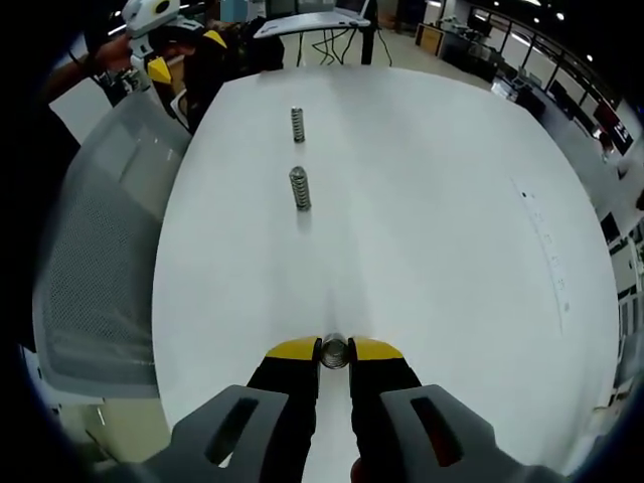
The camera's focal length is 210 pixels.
Of the spot at pixel (325,416) and the spot at pixel (295,255), the one with the larger depth is the spot at pixel (295,255).
The distance from the camera to the spot at pixel (379,312) is 19 cm.
The nearer to the camera, of the spot at pixel (224,346) and the spot at pixel (358,92), is the spot at pixel (224,346).
Taking depth into account, the spot at pixel (380,132) and the spot at pixel (295,255) are 23 cm apart.
The spot at pixel (316,255) appears at a camera distance of 21 cm.
The depth at the spot at pixel (380,132) is 29 cm.
Taking depth into account, the spot at pixel (379,312) and the spot at pixel (224,346) are 15 cm apart.
The estimated distance from the spot at pixel (316,255) to the spot at pixel (325,416) is 16 cm.
